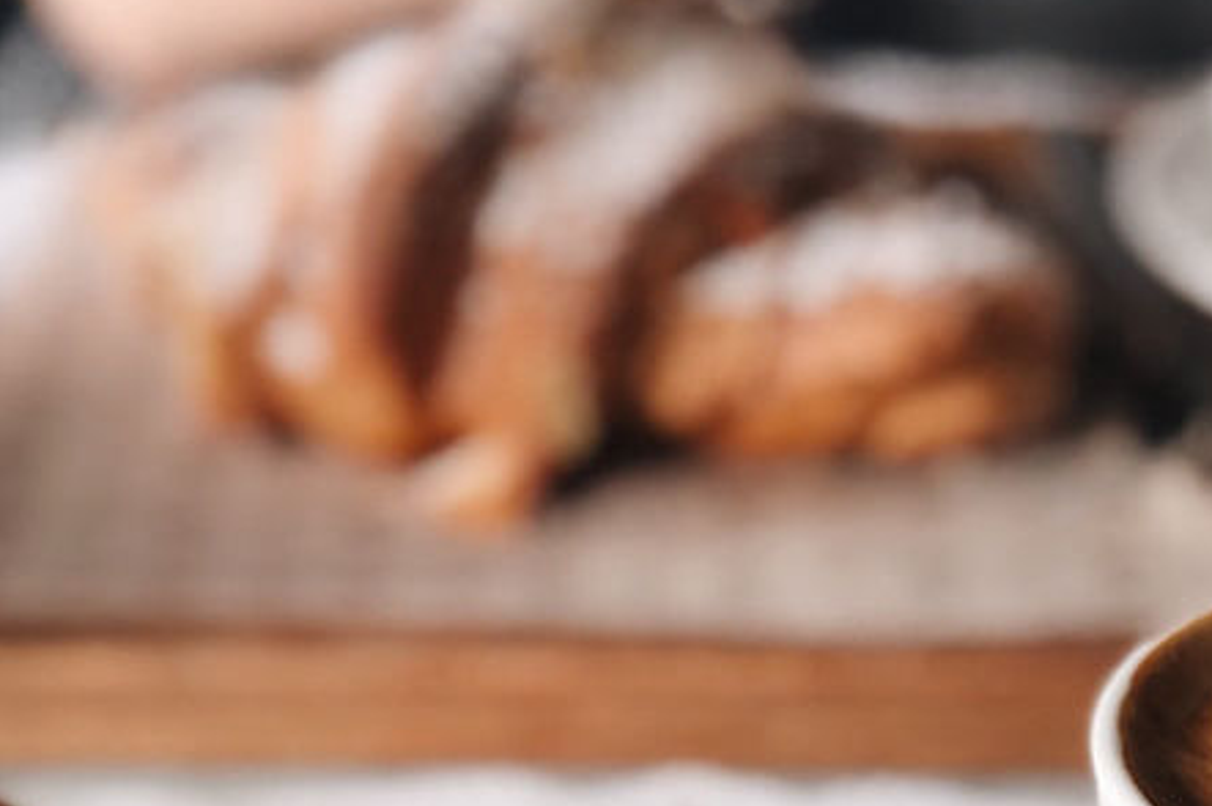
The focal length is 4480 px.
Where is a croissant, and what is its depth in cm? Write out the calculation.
Pixel: (582, 253)
Edge pixels: (105, 206), (1073, 300)
Apparent size = √((1073 - 105)² + (300 - 206)²) = 973 px
Physical size ≈ 15.2 cm
Distance from the camera = focal length · physical size / apparent size = 4480 · 15.2 / 973 = 70.0 cm
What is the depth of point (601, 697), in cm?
63.5
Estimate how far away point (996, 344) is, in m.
0.684
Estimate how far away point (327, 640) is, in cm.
63.6
